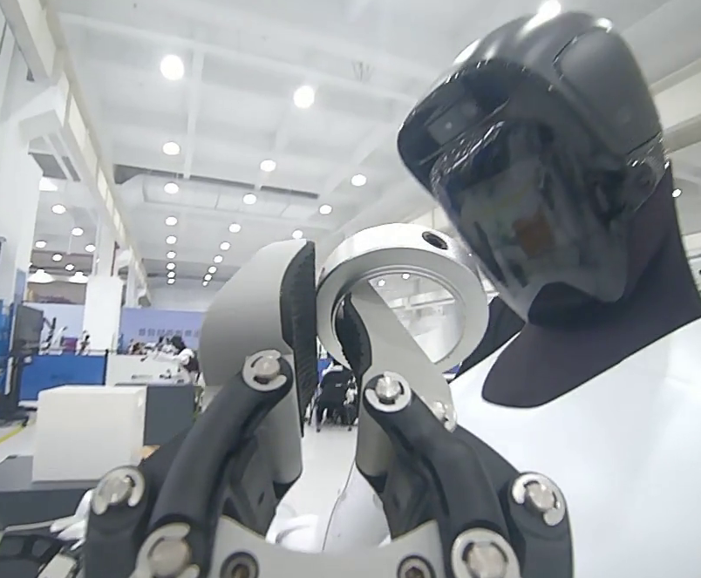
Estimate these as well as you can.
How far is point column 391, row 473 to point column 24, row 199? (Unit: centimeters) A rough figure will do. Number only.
645
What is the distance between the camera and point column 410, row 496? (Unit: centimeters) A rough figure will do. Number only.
8
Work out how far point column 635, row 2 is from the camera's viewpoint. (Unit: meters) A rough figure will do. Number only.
3.77
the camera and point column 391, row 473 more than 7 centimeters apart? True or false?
true
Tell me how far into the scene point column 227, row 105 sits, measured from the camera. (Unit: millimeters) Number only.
5626
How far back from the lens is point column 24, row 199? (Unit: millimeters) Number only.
4904
